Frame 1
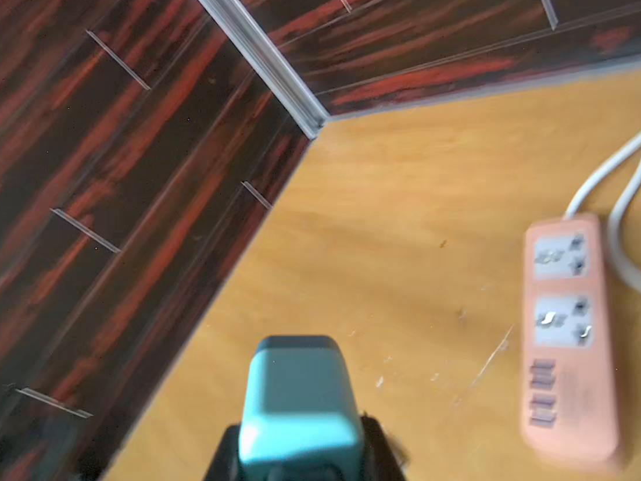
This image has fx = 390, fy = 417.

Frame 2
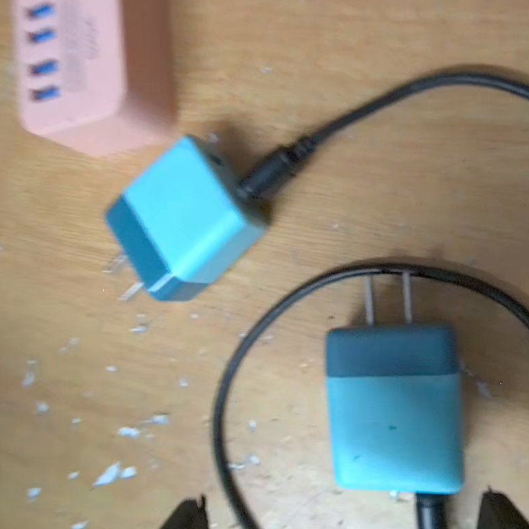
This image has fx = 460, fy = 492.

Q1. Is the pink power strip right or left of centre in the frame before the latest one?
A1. right

